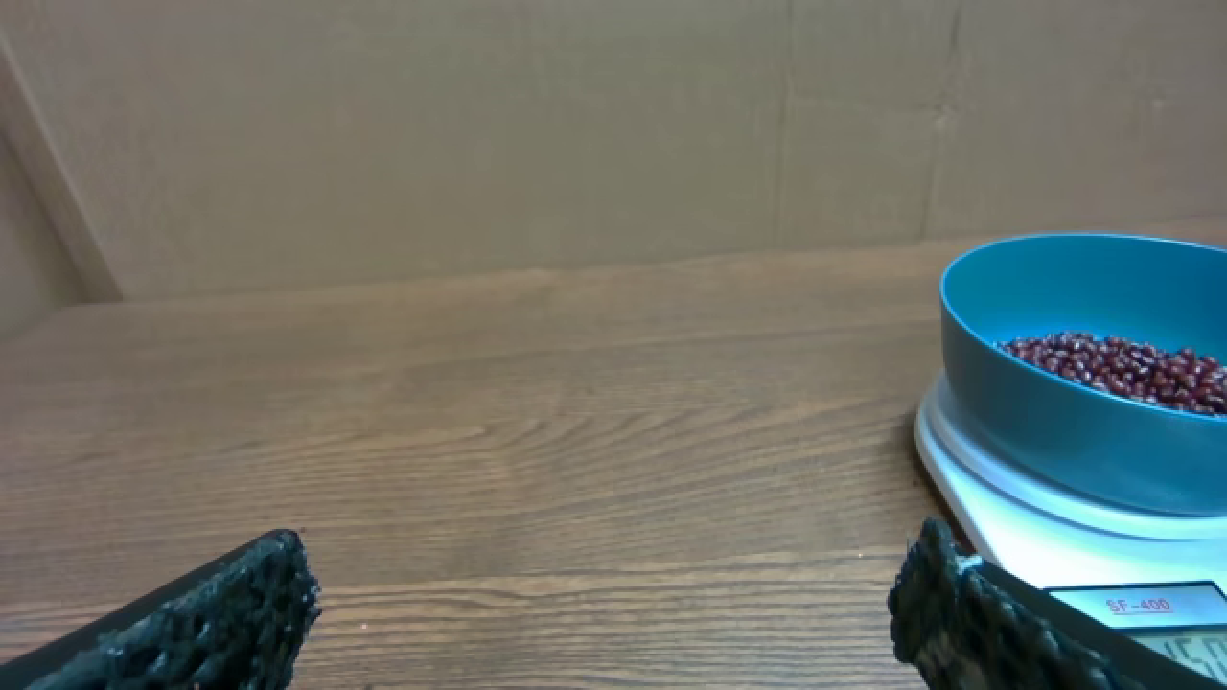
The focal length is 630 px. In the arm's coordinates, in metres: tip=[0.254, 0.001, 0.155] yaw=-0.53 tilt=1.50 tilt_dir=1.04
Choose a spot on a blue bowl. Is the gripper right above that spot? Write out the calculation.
Blue bowl: pixel (1126, 451)
Going straight down, the gripper lands: below the image
Gap right in the image: about 0.186 m
Gap up in the image: about 0.114 m
Image right, in the arm's axes = (cos(yaw), sin(yaw)) = (cos(-0.53), sin(-0.53)) = (0.863, -0.506)
Image up, in the arm's axes = (-sin(yaw), cos(yaw)) = (0.506, 0.863)
Move = gap right * image right + gap up * image up = 0.186 * (0.863, -0.506) + 0.114 * (0.506, 0.863) = (0.218, 0.004) m
Target = tip + move = (0.254, 0.001) + (0.218, 0.004) = (0.472, 0.005) m
Distance to move = sqrt(0.218^2 + 0.004^2) = 0.218 m
Lined up (within 0.02 m)? 0.218 >= 0.02, so no
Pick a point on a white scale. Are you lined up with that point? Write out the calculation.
White scale: pixel (1132, 564)
Going straight down, the gripper lands: below the image
Gap right in the image: about 0.205 m
Gap up in the image: about 0.110 m
Image right, in the arm's axes = (cos(yaw), sin(yaw)) = (cos(-0.53), sin(-0.53)) = (0.863, -0.506)
Image up, in the arm's axes = (-sin(yaw), cos(yaw)) = (0.506, 0.863)
Move = gap right * image right + gap up * image up = 0.205 * (0.863, -0.506) + 0.110 * (0.506, 0.863) = (0.233, -0.009) m
Target = tip + move = (0.254, 0.001) + (0.233, -0.009) = (0.487, -0.008) m
Distance to move = sqrt(0.233^2 + (-0.009)^2) = 0.233 m
Lined up (within 0.02 m)? 0.233 >= 0.02, so no
